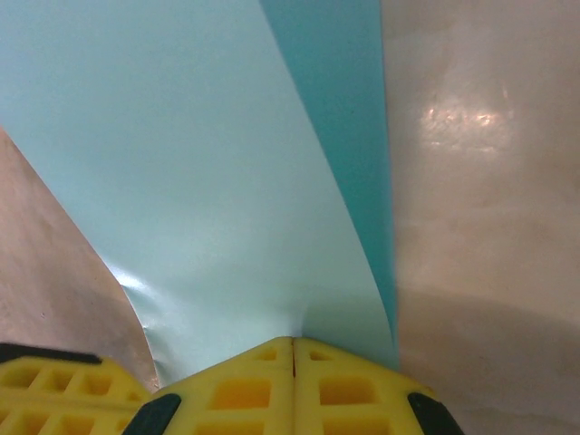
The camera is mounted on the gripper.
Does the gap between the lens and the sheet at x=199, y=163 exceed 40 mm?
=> Yep.
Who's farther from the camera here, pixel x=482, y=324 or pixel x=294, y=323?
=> Pixel x=294, y=323.
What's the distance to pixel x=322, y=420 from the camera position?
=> 57 mm.
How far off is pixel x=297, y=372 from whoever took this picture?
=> 71 mm.
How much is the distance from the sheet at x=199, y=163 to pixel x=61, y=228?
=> 103 mm.
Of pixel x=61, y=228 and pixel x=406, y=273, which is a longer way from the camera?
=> Pixel x=61, y=228.
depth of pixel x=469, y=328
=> 66 mm.
